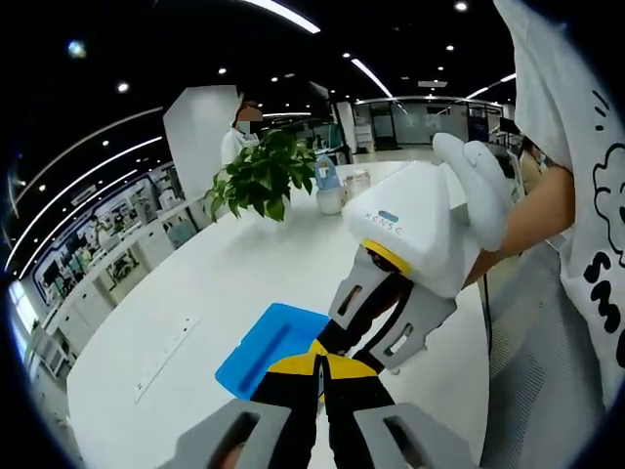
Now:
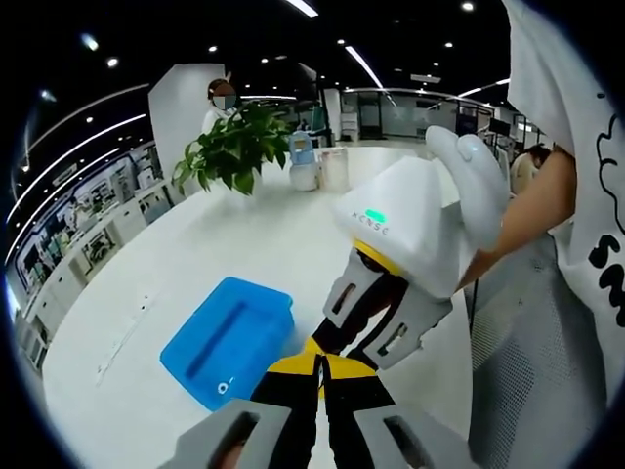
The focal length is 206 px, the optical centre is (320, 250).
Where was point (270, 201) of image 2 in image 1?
[300, 226]
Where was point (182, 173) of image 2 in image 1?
[212, 201]
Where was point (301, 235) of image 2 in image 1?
[334, 260]
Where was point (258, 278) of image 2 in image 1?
[298, 302]
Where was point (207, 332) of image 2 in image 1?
[256, 352]
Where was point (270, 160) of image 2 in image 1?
[298, 187]
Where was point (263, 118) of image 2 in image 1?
[287, 146]
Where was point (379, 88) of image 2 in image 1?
[389, 97]
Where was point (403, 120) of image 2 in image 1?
[416, 128]
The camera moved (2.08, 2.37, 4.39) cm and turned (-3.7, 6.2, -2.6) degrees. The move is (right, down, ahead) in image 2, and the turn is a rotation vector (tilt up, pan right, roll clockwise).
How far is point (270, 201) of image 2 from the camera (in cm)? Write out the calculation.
Same point in image 1: (300, 226)
Lens distortion: small
Corrected for the turn = (300, 226) rotated by (3.7, -6.2, 2.6) degrees = (278, 210)
Parallax in y = 210 - 201 = 9 px, too small to triangulate
Depth ≈ 63.1 cm
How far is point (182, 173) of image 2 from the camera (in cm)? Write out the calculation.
Same point in image 1: (212, 201)
Lens distortion: too large to triangulate
Depth ≈ 44.7 cm
